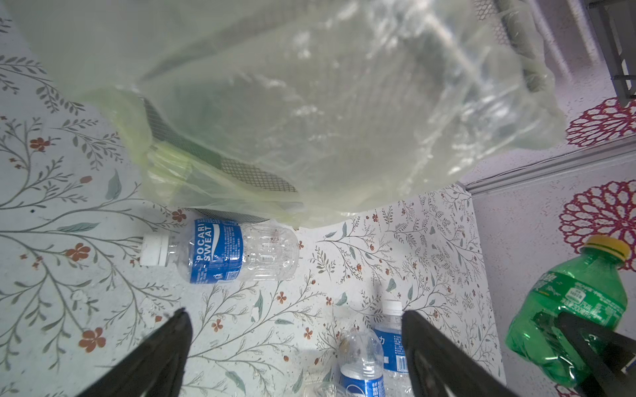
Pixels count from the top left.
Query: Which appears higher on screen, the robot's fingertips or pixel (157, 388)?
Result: The robot's fingertips.
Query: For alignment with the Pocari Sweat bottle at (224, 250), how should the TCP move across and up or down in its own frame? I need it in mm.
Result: 77 mm left / 54 mm down.
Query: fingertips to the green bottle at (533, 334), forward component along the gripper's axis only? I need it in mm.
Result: 93 mm.
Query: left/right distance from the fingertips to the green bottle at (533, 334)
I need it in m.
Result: 0.258 m right.
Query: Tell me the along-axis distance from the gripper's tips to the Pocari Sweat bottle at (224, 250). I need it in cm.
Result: 11.0 cm.
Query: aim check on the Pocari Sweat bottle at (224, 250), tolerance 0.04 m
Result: No.
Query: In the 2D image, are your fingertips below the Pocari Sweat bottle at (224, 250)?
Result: Yes.
